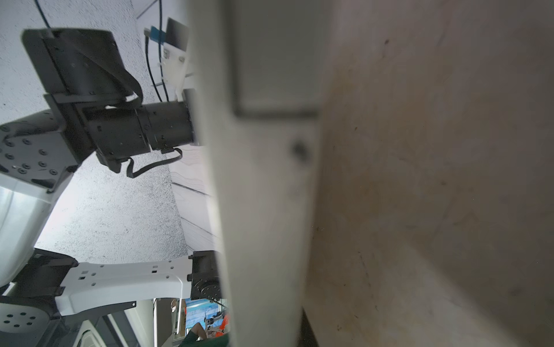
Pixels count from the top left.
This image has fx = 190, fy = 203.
Which is nearer to the camera, would you say: the spot at pixel (483, 77) or the spot at pixel (173, 230)?
A) the spot at pixel (483, 77) B) the spot at pixel (173, 230)
Answer: A
Let me check the distance from the spot at pixel (483, 77) to the spot at pixel (384, 219).
A) 0.071 m B) 0.133 m C) 0.250 m
Answer: A
How far does the camera sit from the spot at pixel (407, 241)?
A) 0.178 m B) 0.100 m C) 0.565 m D) 0.317 m
Answer: B
Tell me the distance from the viewpoint to the spot at pixel (384, 219).
A) 0.052 m B) 0.244 m C) 0.112 m
Answer: C
I need to know which of the spot at pixel (317, 335) and the spot at pixel (96, 122) is farther from the camera.
A) the spot at pixel (96, 122) B) the spot at pixel (317, 335)
Answer: A
What's the depth to the spot at pixel (458, 143)?
A) 0.153 m B) 0.617 m C) 0.307 m D) 0.076 m
Answer: D
